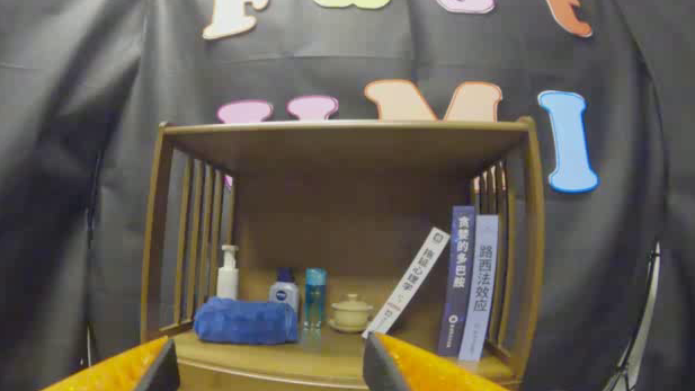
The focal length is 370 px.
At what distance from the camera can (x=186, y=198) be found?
596mm

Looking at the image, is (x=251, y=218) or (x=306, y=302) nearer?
(x=306, y=302)

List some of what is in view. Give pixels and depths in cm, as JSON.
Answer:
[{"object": "small lidded pot", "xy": [352, 314], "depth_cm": 66.8}, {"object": "desk", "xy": [335, 355], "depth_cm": 53.0}, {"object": "white pump bottle", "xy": [226, 273], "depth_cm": 70.8}, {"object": "blue cloth", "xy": [244, 320], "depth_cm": 54.2}]

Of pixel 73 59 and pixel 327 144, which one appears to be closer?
pixel 327 144

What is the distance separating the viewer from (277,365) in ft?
1.512

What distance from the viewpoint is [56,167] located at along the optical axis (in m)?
0.643

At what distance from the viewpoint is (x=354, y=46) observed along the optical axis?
951mm

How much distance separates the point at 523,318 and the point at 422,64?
76.8 centimetres

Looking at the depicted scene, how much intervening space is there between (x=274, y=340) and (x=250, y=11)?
105.3 cm

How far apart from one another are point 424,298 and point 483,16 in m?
0.949

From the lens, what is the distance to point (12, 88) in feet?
1.696

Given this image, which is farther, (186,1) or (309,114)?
(186,1)

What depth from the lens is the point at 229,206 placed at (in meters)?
0.806

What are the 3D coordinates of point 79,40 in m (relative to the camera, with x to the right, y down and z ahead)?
(-0.682, -0.491, 0.702)

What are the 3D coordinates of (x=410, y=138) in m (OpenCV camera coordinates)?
(0.096, -0.097, 0.541)

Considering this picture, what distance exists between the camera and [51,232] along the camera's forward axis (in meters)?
0.631

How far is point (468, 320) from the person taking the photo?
506 mm

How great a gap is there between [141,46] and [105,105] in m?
0.290
